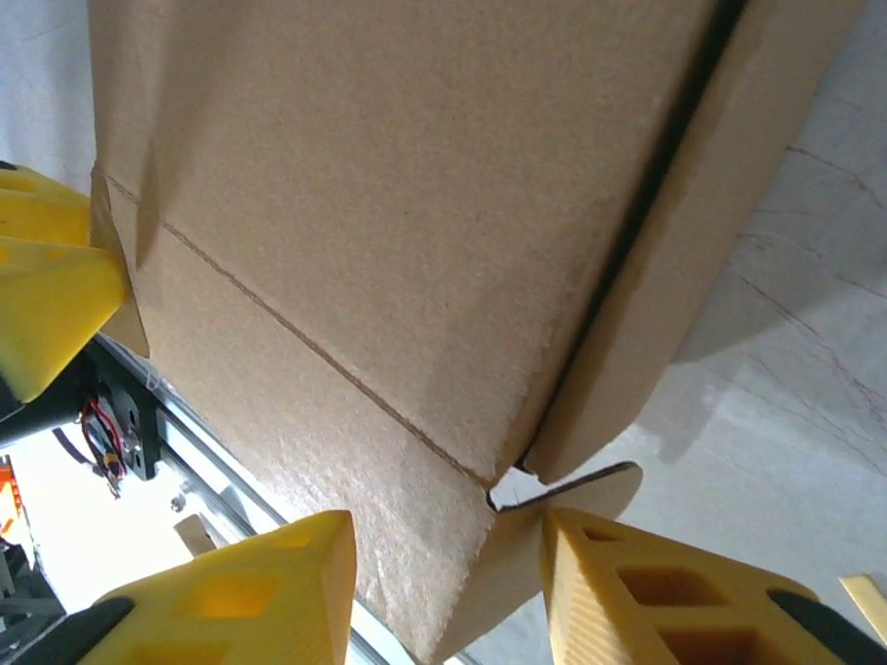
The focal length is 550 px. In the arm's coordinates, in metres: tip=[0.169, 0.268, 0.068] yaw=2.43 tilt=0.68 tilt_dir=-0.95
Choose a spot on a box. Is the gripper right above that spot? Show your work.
Box: at (390, 208)
Going straight down, the gripper lands at: (445, 539)
Error right in the picture ≈ -0.012 m
Error up in the picture ≈ 0.054 m
Picture right, in the arm's axes = (cos(yaw), sin(yaw)) = (cos(2.43), sin(2.43)) = (-0.757, 0.653)
Picture up, in the arm's axes = (-sin(yaw), cos(yaw)) = (-0.653, -0.757)
Move = error right * picture right + error up * picture up = -0.012 * (-0.757, 0.653) + 0.054 * (-0.653, -0.757) = (-0.026, -0.049) m
New position = tip + move = (0.169, 0.268) + (-0.026, -0.049) = (0.143, 0.219) m
Length of the move = sqrt((-0.026)^2 + (-0.049)^2) = 0.055 m
Lined up (within 0.02 m)? 0.055 >= 0.02, so no
